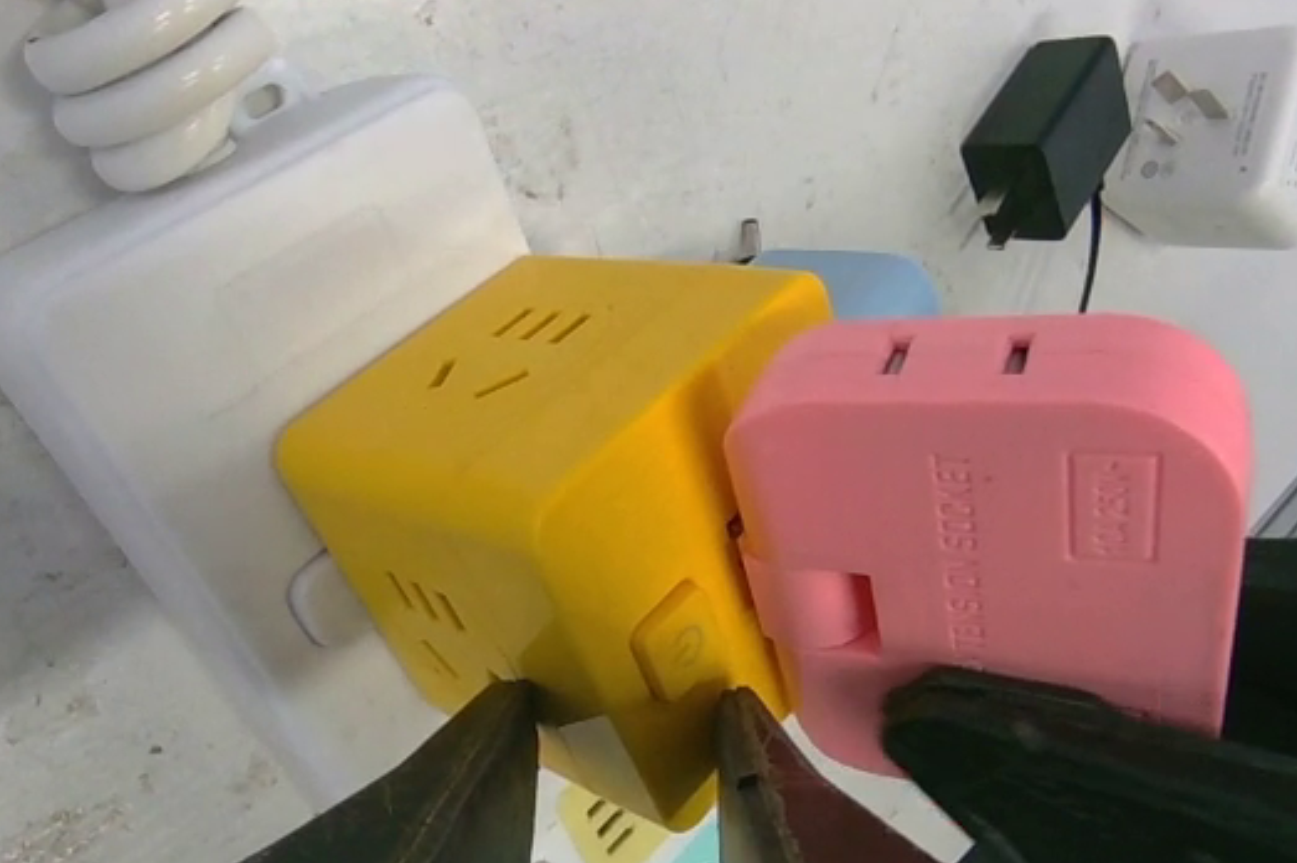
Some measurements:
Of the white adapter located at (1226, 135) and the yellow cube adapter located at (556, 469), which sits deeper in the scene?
white adapter
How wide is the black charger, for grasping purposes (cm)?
4.1
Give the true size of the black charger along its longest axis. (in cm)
6.3
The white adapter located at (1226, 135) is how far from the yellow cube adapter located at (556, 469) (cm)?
32.0
